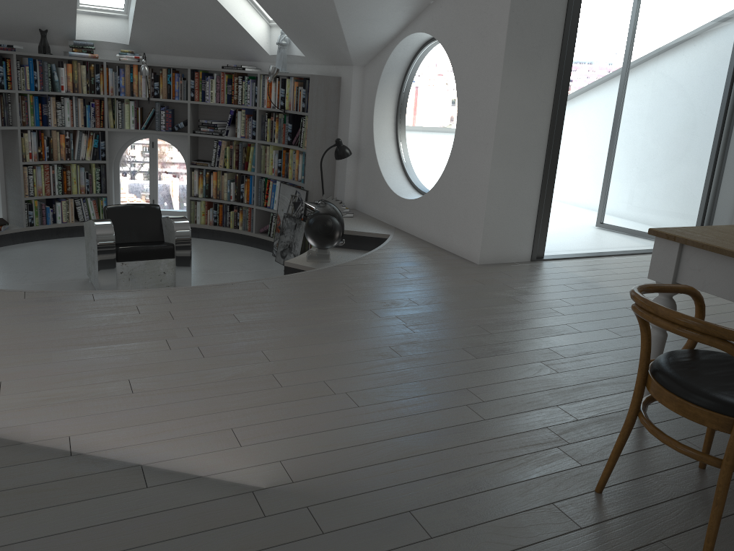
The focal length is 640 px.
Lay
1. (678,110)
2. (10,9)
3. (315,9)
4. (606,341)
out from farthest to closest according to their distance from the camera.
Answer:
1. (678,110)
2. (10,9)
3. (315,9)
4. (606,341)

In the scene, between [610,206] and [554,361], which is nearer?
[554,361]

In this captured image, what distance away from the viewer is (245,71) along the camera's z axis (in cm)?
726

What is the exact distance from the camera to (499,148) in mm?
4758

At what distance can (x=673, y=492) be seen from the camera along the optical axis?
7.22 feet

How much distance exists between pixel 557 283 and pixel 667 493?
2556 millimetres

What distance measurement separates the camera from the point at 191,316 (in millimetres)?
3447

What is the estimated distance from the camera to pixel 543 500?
210cm

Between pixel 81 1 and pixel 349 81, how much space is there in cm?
1528

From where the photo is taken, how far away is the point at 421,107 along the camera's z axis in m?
31.7

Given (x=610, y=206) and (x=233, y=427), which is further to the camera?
(x=610, y=206)

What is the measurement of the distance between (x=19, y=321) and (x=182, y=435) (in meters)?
1.43

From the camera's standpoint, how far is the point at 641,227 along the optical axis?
25596 mm

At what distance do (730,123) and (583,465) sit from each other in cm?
482

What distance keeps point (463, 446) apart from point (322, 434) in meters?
0.52

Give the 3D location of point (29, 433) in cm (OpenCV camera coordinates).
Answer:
(-118, 55, 225)

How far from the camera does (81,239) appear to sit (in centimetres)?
751

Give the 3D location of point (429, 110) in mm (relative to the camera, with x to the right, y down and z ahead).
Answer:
(3092, -8204, 31652)

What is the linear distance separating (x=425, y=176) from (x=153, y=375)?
20817 millimetres

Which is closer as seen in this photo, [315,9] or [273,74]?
[315,9]

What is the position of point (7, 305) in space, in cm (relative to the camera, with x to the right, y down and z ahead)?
(-191, 16, 341)

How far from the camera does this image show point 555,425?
2.59 metres

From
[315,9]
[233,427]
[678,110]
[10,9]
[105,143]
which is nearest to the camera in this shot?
[233,427]
